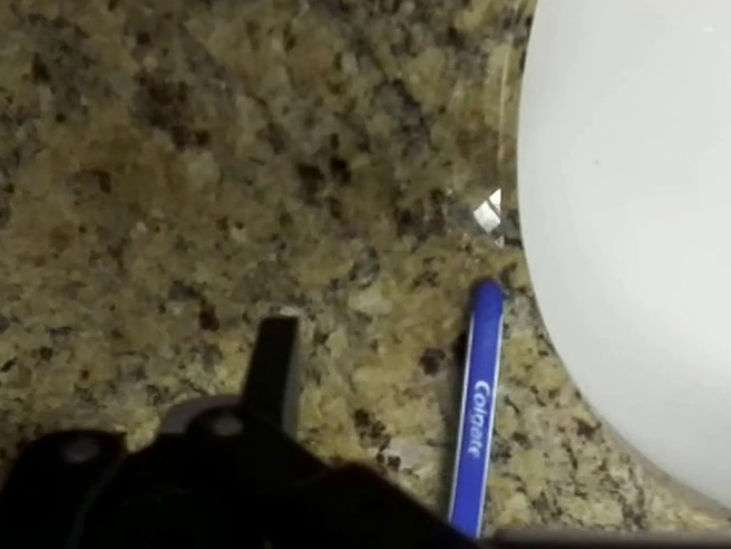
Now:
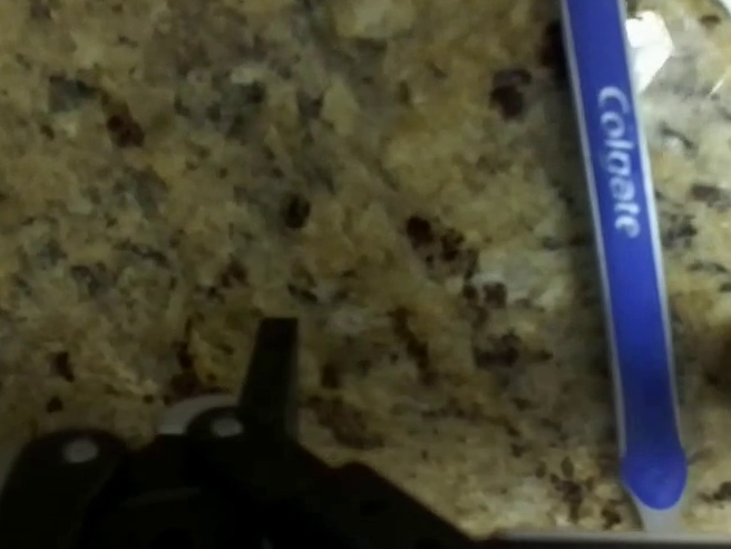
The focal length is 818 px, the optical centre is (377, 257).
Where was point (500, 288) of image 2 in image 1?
[397, 460]
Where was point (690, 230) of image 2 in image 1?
[507, 455]
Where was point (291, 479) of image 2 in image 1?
on the gripper
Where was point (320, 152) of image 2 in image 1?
[318, 362]
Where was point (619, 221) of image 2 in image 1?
[470, 447]
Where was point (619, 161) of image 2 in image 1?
[477, 417]
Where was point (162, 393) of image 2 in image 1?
hidden
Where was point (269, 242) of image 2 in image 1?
hidden
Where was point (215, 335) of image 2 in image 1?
hidden
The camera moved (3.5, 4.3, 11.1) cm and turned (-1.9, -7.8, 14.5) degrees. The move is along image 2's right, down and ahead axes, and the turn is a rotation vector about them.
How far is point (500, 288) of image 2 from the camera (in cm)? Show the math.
Match in image 1: (397, 460)
Lens distortion: small
Without the rotation = (397, 460) rotated by (1.9, 7.8, -14.5) degrees = (555, 409)
Disparity in y = 409 - 288 = 121 px
Pixels from centre = 409 - 257 = 152 px
Depth = (focal length * move down - pixels from centre * move ahead) / disparity = (818 * 4.3 - 152 * 11.1) / 121 = (3517.4 - 1687.2) / 121 = 1830.2 / 121 = 15.1 cm
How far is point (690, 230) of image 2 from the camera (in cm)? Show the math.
Match in image 1: (507, 455)
Lens distortion: small
Without the rotation = (507, 455) rotated by (1.9, 7.8, -14.5) degrees = (666, 379)
Disparity in y = 379 - 230 = 149 px
Pixels from centre = 379 - 257 = 122 px
Depth = (focal length * move down - pixels from centre * move ahead) / disparity = (818 * 4.3 - 122 * 11.1) / 149 = (3517.4 - 1354.2) / 149 = 2163.2 / 149 = 14.5 cm
